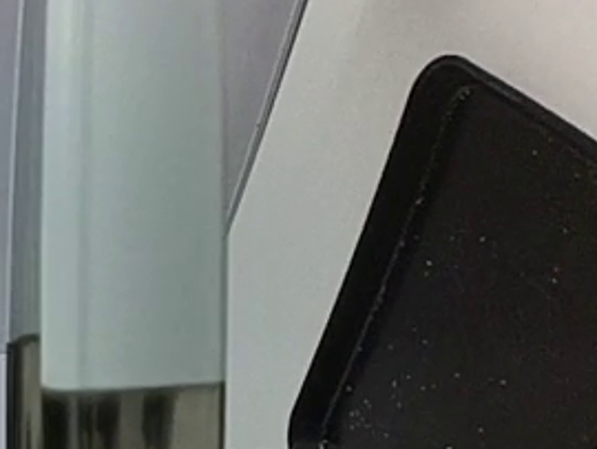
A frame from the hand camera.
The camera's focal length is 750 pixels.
(1) What depth would a depth sensor at the camera report for the spot at x=410, y=443?
Solution: Approx. 0.498 metres.
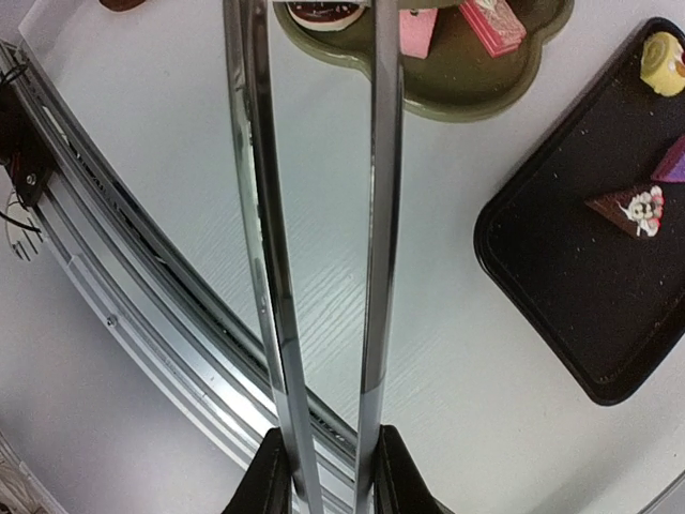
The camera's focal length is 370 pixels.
(2) What depth would a depth sensor at the camera report for the spot at x=88, y=300?
Solution: Approx. 0.332 metres.
